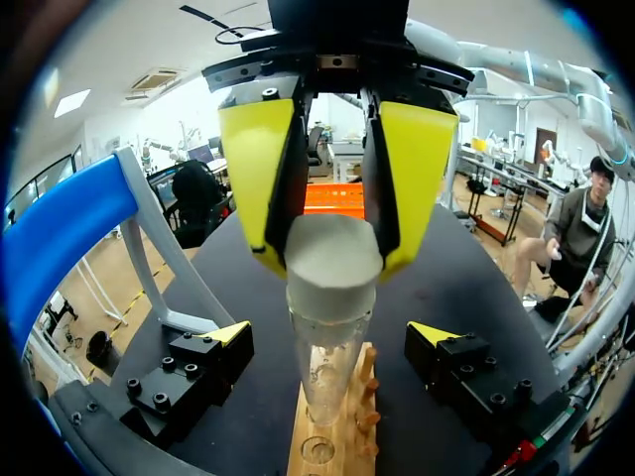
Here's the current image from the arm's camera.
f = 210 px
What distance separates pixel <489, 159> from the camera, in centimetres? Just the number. 301.8
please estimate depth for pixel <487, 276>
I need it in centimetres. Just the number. 33.0
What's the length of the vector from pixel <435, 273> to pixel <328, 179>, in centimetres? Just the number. 333.2
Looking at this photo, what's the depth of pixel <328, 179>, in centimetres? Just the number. 345.4
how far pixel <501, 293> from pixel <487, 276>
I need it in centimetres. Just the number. 5.1
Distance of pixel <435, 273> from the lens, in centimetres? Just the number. 35.3
